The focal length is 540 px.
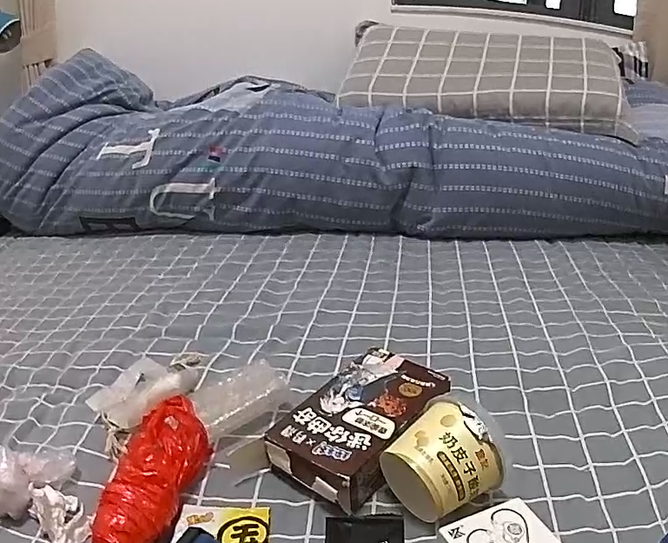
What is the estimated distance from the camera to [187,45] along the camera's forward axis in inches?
52.94

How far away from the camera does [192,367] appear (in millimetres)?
590

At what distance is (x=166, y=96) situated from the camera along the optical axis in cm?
139.5

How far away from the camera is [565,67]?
101.9 centimetres

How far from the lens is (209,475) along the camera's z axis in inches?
17.05

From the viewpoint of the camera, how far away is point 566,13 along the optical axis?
4.121 ft

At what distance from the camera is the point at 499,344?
1.986 ft

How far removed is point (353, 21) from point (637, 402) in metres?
1.172

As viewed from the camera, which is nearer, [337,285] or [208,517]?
[208,517]

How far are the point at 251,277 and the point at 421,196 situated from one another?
32.6cm

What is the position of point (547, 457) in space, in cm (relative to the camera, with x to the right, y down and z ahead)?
(18.6, 16.0, 42.2)

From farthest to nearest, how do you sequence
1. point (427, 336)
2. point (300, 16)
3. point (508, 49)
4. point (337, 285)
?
1. point (300, 16)
2. point (508, 49)
3. point (337, 285)
4. point (427, 336)

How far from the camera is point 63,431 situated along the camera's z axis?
491 millimetres

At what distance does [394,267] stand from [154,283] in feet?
1.286

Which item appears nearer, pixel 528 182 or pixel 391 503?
pixel 391 503

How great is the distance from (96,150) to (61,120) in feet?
0.534

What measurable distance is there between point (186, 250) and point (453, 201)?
48.9 centimetres

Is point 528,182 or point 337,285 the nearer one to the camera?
point 337,285

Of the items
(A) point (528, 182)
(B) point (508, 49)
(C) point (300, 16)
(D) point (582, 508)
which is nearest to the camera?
(D) point (582, 508)

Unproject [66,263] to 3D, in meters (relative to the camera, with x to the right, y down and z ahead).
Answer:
(-0.539, -0.041, 0.986)

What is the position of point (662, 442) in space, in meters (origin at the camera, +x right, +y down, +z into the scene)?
(0.306, 0.152, 0.416)

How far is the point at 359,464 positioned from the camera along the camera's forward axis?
37.4cm

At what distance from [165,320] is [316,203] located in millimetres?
361
